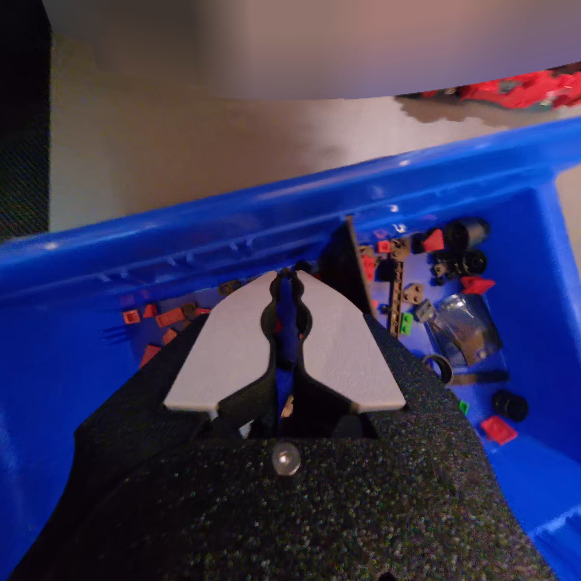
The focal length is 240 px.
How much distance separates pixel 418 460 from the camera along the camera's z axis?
51 millimetres

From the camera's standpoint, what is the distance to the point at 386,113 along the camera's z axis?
186 millimetres

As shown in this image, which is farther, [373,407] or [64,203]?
[64,203]

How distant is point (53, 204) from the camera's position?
0.492ft

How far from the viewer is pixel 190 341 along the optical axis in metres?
0.082

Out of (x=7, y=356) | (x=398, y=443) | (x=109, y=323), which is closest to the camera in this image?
(x=398, y=443)

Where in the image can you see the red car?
(503, 88)

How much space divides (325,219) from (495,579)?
0.093 meters

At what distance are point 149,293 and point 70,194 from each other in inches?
3.63

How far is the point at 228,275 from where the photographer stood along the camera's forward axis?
140 mm

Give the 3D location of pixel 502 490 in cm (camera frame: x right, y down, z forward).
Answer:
(13.9, 13.1, 16.0)

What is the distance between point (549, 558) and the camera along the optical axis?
126mm

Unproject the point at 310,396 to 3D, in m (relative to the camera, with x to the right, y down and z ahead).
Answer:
(0.006, 0.032, 0.072)

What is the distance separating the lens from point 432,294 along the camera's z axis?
184 mm

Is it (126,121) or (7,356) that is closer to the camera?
(7,356)

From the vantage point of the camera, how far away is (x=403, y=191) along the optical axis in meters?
0.092

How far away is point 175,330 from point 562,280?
0.787 feet

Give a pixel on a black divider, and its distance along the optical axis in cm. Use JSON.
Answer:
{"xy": [349, 267], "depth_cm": 11.0}
